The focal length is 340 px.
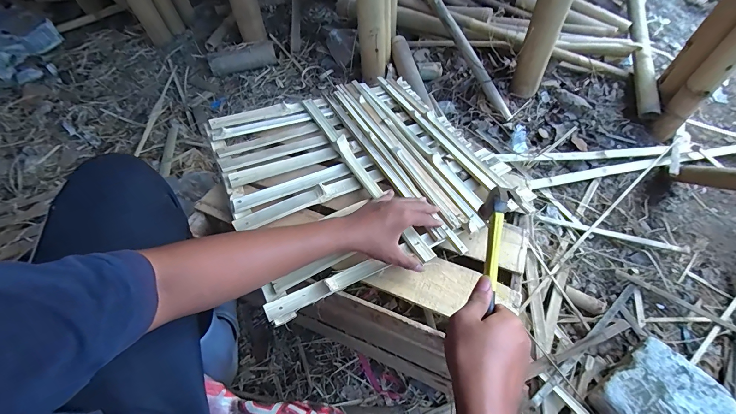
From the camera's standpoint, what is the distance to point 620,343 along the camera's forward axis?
81.3cm

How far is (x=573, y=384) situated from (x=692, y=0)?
6.600ft

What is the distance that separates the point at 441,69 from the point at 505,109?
287 mm

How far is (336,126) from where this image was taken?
0.760 m

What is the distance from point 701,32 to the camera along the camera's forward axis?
0.999 m

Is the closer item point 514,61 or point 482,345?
point 482,345

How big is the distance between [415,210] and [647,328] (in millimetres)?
744

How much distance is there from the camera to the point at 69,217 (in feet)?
1.508

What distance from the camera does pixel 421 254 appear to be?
0.530m

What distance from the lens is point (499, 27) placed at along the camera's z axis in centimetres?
127.4

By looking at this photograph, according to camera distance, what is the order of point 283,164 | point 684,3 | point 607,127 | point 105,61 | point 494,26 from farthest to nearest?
1. point 684,3
2. point 105,61
3. point 494,26
4. point 607,127
5. point 283,164

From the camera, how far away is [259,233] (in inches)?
17.53

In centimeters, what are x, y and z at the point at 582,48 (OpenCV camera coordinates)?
(82.2, -60.8, 128.5)

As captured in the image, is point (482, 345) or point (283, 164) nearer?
point (482, 345)

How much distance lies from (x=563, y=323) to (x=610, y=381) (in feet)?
0.555

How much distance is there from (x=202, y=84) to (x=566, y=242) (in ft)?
4.504

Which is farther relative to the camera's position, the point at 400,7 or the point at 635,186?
the point at 400,7

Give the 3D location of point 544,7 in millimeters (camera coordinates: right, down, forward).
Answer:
(545, -616, 1032)

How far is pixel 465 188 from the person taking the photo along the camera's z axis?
2.079 feet

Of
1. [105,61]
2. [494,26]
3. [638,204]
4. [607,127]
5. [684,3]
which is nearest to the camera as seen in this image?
[638,204]

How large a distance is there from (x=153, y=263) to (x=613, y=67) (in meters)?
1.581

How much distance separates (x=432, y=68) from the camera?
1283 millimetres

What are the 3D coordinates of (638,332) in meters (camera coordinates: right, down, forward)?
(0.654, 0.303, 0.811)
